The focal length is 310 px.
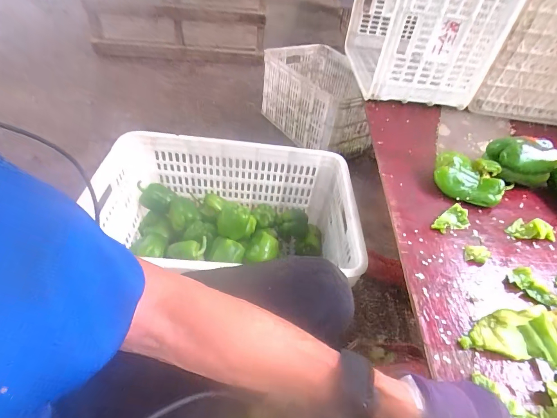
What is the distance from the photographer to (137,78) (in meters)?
1.502

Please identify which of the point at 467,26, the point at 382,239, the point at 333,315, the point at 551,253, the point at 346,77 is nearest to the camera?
the point at 333,315

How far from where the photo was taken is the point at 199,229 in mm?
713

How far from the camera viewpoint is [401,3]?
73.5 cm

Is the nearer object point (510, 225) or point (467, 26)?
point (510, 225)

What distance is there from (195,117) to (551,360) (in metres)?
1.505

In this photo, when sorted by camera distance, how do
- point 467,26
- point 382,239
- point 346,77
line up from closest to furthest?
1. point 467,26
2. point 382,239
3. point 346,77

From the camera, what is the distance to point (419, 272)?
44.8 centimetres

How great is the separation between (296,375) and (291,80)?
112.1cm

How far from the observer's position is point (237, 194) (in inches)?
32.84

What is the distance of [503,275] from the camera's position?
1.487ft

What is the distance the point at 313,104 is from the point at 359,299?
2.386 feet

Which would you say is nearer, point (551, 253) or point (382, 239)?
point (551, 253)

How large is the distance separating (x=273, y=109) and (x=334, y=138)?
31.1cm

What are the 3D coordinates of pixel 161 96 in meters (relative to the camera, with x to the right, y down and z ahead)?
(-0.568, -0.543, 1.508)

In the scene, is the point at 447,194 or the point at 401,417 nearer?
the point at 401,417

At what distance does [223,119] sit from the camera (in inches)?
60.78

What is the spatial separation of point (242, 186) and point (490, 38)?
721 mm

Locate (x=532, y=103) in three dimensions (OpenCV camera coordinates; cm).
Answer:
(70.5, -29.2, 84.6)

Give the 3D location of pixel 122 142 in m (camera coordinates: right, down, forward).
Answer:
(-0.345, -0.147, 0.689)

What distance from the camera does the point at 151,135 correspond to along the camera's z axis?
27.63 inches

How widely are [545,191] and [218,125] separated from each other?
4.273ft

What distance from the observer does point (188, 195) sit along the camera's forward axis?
2.709 feet
